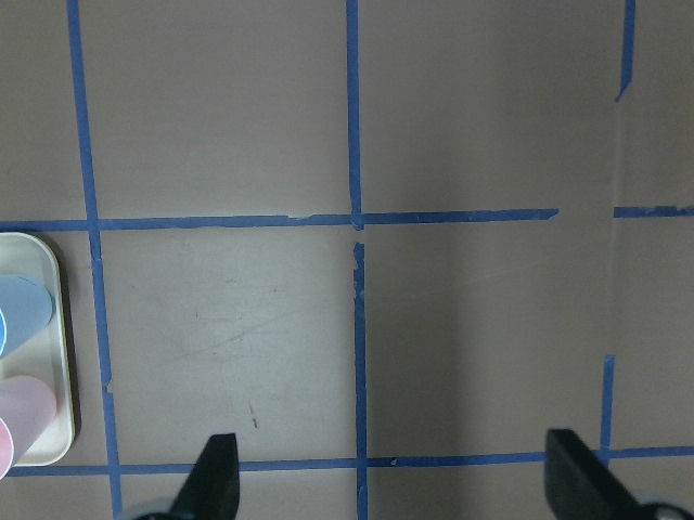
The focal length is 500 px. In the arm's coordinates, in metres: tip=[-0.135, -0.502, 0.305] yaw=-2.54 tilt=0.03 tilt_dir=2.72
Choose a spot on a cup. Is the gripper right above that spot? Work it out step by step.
Cup: pixel (25, 298)
Spot straight below the gripper: (357, 279)
Error right in the picture ≈ -0.286 m
Error up in the picture ≈ -0.006 m
Picture right, in the arm's axes = (cos(yaw), sin(yaw)) = (cos(-2.54), sin(-2.54)) = (-0.824, -0.566)
Picture up, in the arm's axes = (-sin(yaw), cos(yaw)) = (0.566, -0.824)
Move = error right × picture right + error up × picture up = -0.286 × (-0.824, -0.566) + (-0.006) × (0.566, -0.824) = (0.232, 0.167) m
Goal = tip + move = (-0.135, -0.502) + (0.232, 0.167) = (0.097, -0.335) m
Length of the move = √(0.232² + 0.167²) = 0.286 m
Lined up (within 0.02 m)? 0.286 ≥ 0.02, so no
